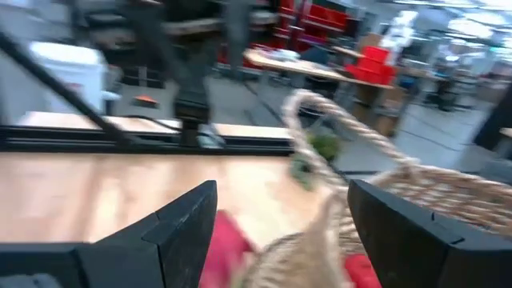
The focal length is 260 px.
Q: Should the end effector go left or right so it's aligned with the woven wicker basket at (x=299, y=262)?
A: right
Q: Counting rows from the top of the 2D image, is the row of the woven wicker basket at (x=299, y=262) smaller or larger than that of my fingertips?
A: larger
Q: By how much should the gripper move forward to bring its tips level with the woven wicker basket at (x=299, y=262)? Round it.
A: 9 cm
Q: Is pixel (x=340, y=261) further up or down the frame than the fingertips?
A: down
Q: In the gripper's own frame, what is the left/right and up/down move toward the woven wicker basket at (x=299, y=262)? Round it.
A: 3 cm right, 13 cm down
